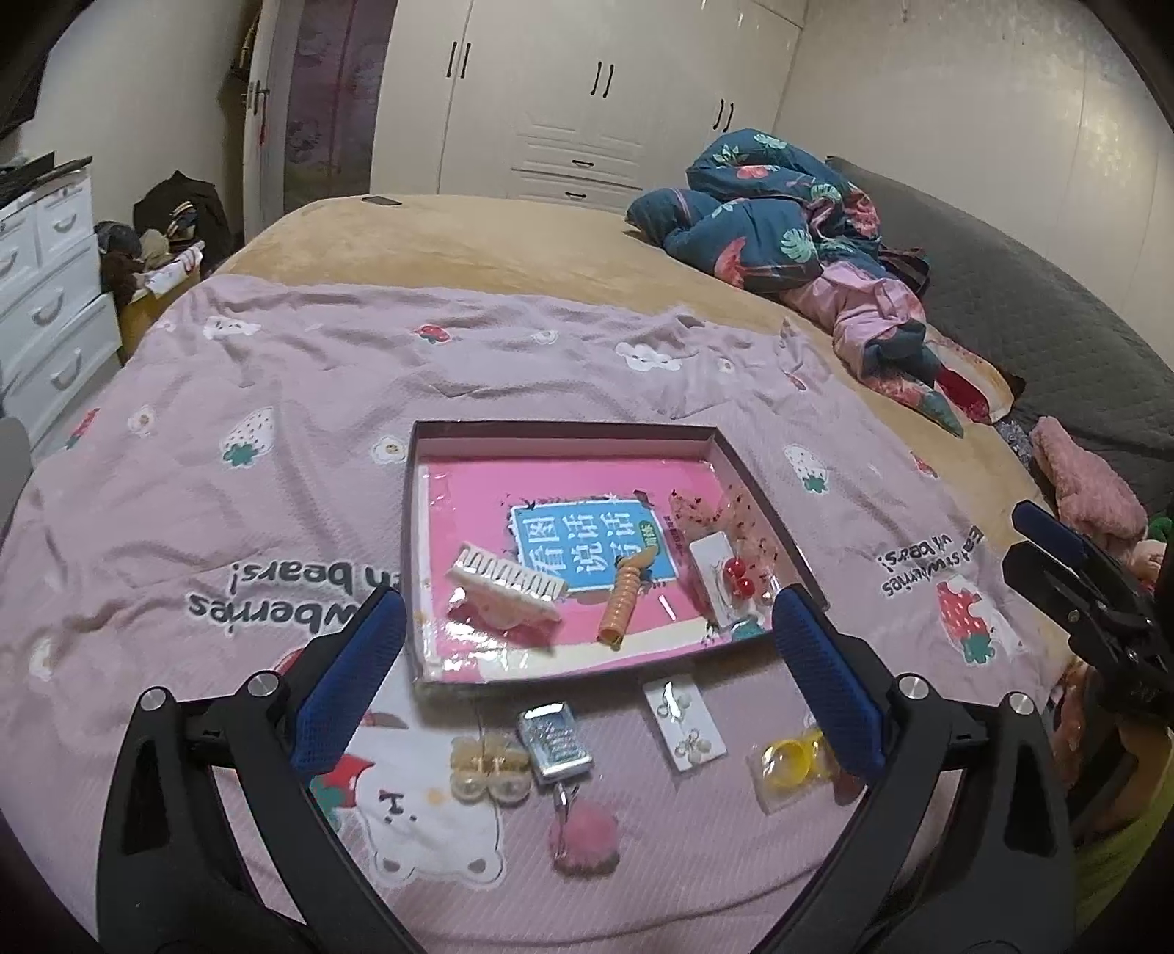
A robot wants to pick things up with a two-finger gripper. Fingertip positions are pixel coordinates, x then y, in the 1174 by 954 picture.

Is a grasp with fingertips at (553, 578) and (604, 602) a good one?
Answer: No

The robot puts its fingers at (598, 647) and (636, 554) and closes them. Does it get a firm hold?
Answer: Yes

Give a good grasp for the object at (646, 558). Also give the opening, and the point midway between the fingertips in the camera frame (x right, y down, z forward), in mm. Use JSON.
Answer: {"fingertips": [[596, 587], [648, 609]], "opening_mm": 41, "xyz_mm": [26, 94, 316]}

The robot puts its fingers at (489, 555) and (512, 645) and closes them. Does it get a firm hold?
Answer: Yes

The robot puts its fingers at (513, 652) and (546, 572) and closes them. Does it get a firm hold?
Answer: Yes

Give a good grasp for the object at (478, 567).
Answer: [[484, 646], [525, 561]]

